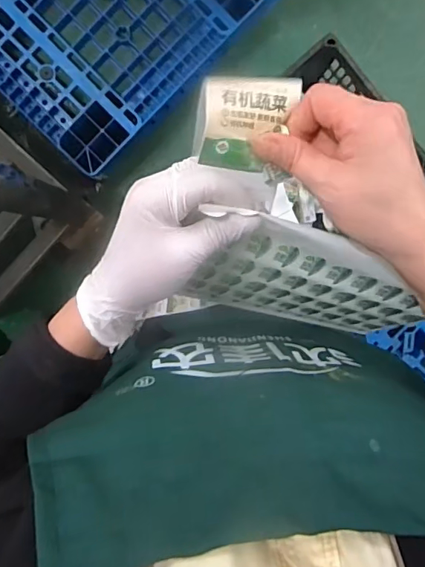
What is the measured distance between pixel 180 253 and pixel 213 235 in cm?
2.4

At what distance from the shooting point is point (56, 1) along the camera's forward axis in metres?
1.176

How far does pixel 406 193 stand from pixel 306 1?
127.4 cm

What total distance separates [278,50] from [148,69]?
14.03 inches

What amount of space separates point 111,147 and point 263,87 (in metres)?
0.988

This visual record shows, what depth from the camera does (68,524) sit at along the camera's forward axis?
22.1 centimetres

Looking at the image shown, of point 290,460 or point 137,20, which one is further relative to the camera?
point 137,20

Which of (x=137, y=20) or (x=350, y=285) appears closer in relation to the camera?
(x=350, y=285)

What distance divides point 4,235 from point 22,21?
50.3 centimetres

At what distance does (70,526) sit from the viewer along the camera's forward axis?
22.1cm

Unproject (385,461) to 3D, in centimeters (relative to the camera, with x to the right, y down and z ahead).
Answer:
(8.7, 8.9, 24.5)

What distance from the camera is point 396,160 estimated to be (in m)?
0.261

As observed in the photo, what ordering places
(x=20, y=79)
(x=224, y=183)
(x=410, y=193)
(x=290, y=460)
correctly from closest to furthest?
(x=290, y=460) → (x=410, y=193) → (x=224, y=183) → (x=20, y=79)

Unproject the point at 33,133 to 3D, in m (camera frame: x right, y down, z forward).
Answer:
(-0.451, -0.379, 1.250)

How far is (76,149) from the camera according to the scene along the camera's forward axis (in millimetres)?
1197

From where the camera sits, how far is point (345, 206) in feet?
0.913

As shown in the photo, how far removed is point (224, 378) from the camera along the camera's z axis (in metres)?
0.298

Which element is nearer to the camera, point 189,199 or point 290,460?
point 290,460

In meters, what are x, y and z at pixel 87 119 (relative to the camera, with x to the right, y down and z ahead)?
(-0.302, -0.396, 1.192)

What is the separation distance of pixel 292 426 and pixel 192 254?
0.389 feet

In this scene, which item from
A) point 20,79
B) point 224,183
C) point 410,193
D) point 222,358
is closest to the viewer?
point 410,193

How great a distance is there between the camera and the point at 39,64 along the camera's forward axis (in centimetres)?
118.5

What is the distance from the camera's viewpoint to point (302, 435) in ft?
0.835
